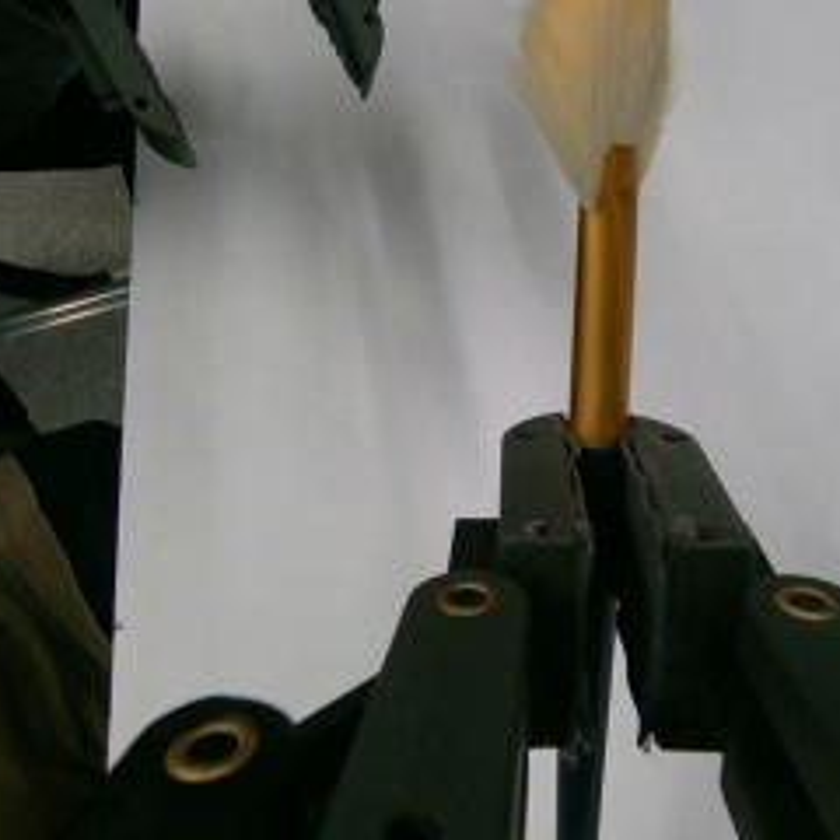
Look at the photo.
What's the physical length of the gold ferrule? Roughly is fine.
=> Around 0.04 meters
distance from camera to the gold ferrule? Roughly is fine.
=> Around 0.09 meters
What's the camera's distance to the gold-ferruled makeup brush? Roughly is fine.
=> Around 0.09 meters
